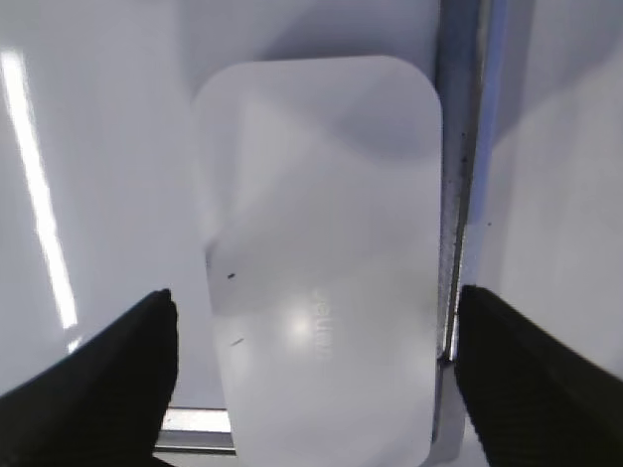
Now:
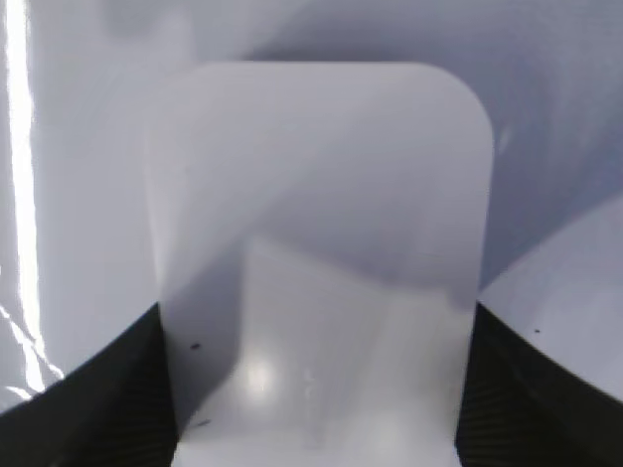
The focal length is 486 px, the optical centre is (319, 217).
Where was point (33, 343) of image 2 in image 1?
out of view
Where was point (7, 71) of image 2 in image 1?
out of view
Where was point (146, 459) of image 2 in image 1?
on the gripper
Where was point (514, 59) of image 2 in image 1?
out of view
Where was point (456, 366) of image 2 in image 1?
moved
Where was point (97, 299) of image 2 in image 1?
out of view
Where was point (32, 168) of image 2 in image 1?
out of view
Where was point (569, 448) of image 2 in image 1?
on the gripper
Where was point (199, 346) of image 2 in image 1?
moved
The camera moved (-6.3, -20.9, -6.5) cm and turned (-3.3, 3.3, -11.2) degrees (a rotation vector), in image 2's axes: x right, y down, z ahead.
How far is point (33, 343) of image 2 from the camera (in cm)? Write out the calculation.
Same point in image 1: out of view, so can't triangulate
Depth by eye ≈ 16.1 cm
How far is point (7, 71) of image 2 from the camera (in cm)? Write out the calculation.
Same point in image 1: out of view, so can't triangulate
Depth by eye ≈ 12.0 cm
